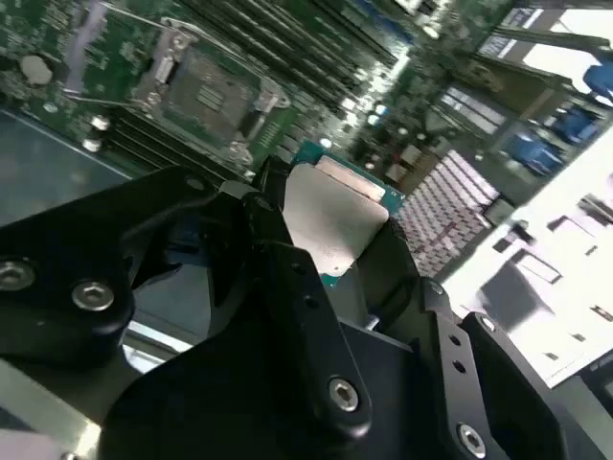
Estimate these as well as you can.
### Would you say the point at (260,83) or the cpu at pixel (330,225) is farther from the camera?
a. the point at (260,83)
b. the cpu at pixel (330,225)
a

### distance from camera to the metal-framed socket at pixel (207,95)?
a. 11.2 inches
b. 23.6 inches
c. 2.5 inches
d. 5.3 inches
a

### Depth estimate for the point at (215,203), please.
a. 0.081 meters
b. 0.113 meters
b

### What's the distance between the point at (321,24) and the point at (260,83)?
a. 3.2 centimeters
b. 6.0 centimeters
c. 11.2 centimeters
b

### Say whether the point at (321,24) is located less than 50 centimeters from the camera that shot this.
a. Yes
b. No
a

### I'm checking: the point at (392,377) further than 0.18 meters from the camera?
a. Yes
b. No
b

